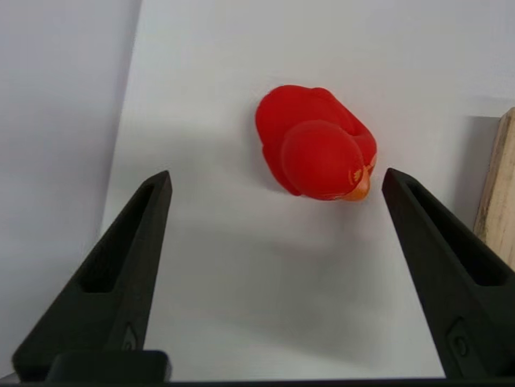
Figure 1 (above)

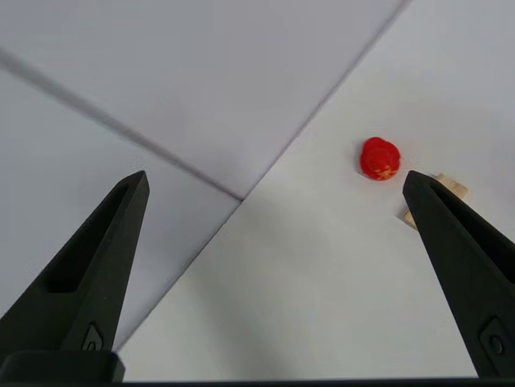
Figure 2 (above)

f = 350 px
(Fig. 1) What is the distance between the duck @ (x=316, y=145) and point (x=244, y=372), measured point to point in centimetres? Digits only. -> 12.2
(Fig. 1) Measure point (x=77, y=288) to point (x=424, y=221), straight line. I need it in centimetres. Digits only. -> 8.7
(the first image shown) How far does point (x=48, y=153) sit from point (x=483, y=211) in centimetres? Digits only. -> 19.2
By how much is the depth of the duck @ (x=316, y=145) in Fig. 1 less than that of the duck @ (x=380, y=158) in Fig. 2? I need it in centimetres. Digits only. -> 27.7
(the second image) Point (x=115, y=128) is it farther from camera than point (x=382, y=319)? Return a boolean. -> false
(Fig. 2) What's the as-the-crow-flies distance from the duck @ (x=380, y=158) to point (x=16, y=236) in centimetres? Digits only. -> 37.3
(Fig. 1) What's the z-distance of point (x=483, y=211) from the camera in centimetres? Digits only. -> 12.2
